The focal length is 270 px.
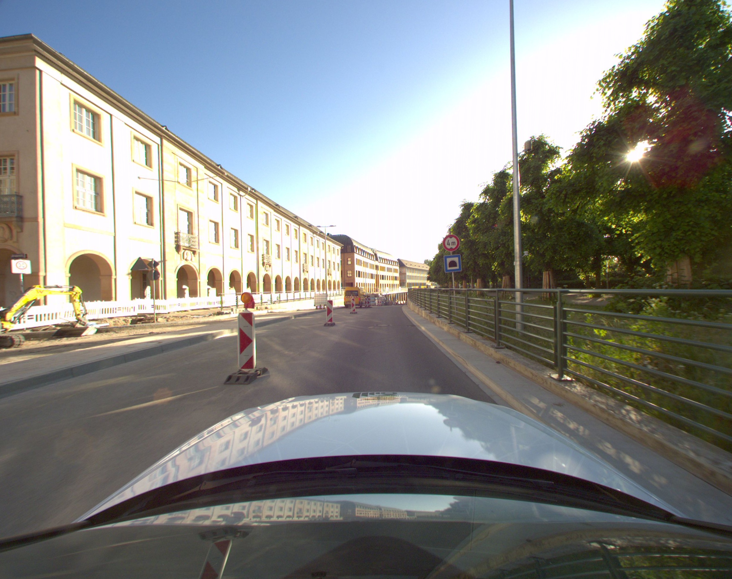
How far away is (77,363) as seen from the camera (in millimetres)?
5272

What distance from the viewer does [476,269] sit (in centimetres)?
2949

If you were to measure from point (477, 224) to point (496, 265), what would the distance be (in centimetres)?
369

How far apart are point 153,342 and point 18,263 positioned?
10.9 metres

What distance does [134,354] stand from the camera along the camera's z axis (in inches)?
250

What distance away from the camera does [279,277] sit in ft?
134

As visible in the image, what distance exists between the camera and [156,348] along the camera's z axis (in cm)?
697

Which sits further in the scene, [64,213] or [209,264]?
[209,264]

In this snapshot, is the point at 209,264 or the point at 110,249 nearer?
the point at 110,249

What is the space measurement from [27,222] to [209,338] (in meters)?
12.6

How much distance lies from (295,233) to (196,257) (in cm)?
2464

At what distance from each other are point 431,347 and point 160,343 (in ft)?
24.3

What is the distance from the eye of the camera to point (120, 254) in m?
16.7

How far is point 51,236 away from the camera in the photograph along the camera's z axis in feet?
43.8

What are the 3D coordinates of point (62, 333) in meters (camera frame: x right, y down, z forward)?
(-12.74, 1.87, 11.31)

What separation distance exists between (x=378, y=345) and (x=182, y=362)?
15.3 feet

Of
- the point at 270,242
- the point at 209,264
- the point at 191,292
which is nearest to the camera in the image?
the point at 191,292

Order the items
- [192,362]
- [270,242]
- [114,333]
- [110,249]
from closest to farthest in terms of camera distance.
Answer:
[192,362] → [114,333] → [110,249] → [270,242]

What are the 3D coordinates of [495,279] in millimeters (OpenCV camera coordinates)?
(21818, -1524, 48105)

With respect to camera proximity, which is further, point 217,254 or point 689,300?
point 217,254

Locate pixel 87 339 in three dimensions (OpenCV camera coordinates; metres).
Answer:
(-10.60, 1.89, 10.22)

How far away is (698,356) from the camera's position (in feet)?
12.2

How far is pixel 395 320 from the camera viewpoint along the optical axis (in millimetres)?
14993
